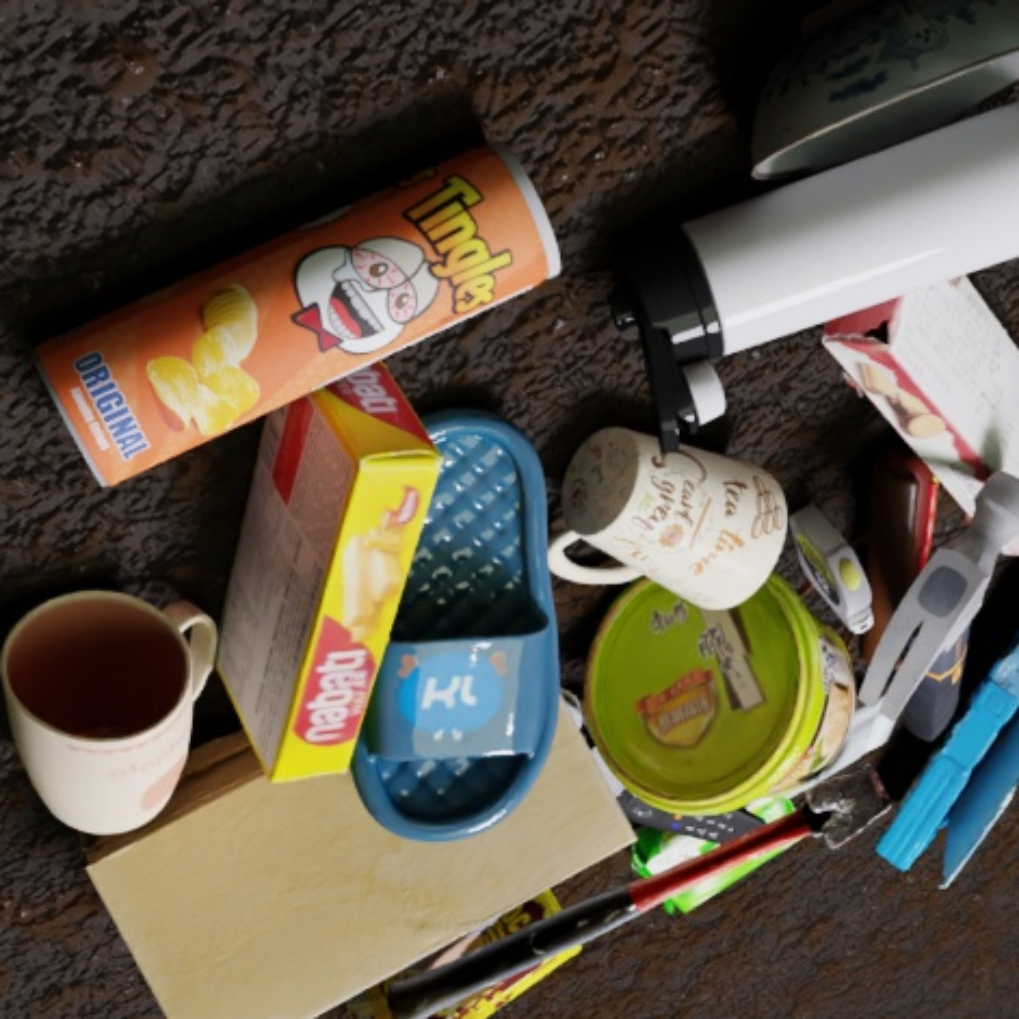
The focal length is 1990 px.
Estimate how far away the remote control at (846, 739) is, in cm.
128.2
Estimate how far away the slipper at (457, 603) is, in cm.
95.8
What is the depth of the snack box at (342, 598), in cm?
91.5
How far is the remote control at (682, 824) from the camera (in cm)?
125.6
